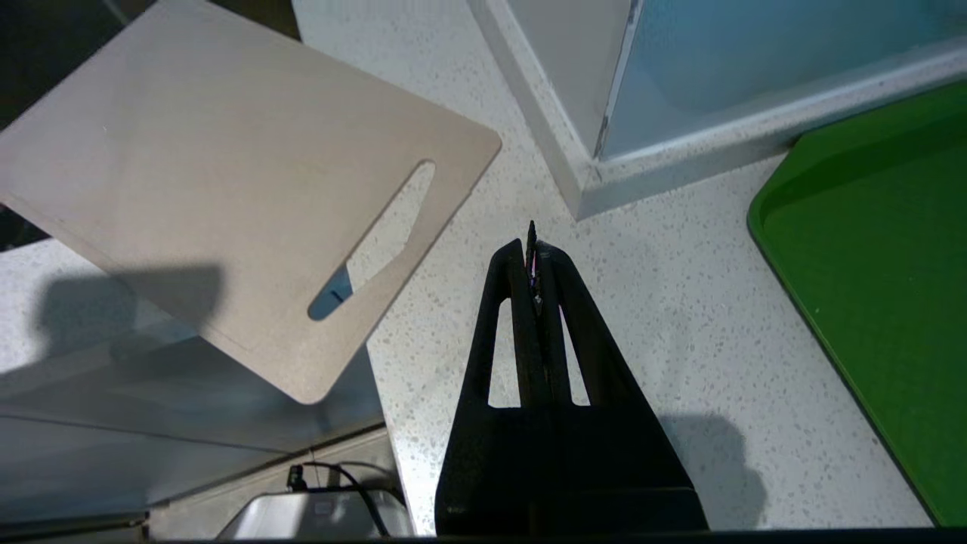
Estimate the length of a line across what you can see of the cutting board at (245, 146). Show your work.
Physical size ≈ 24.4 cm
Endpoints: (145, 296), (311, 50)
Apparent size = √((311 - 145)² + (296 - 50)²) = 297 px
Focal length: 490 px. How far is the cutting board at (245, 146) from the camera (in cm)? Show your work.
Depth = focal length × physical size / apparent size = 490 × 24.4 / 297 = 40.3 cm
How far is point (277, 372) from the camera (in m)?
0.322
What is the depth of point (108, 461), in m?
0.662
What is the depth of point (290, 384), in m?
0.319
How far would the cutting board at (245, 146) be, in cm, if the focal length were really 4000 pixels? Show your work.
Depth = focal length × physical size / apparent size = 4000 × 24.4 / 297 = 328.6 cm
